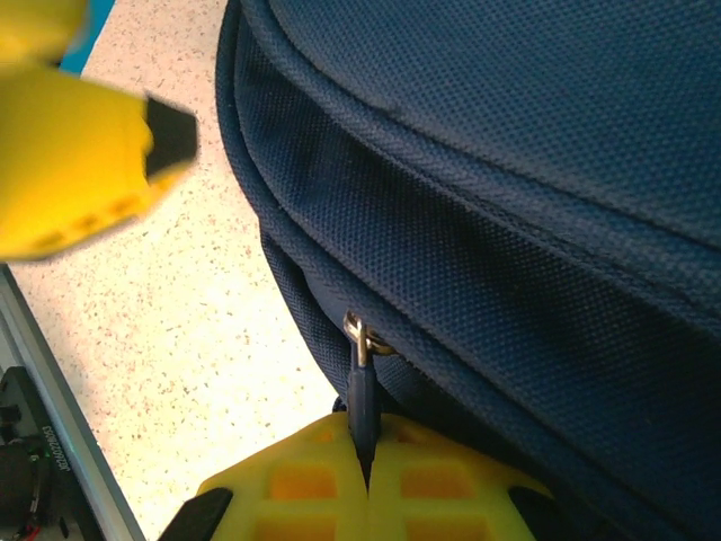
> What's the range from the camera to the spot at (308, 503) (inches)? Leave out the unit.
2.4
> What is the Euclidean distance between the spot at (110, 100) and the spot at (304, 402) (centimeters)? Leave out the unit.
15.6
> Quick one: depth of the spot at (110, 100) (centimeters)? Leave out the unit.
11.9
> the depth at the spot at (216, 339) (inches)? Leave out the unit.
10.2
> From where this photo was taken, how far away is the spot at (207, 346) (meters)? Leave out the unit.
0.263
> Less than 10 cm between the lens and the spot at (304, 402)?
No.
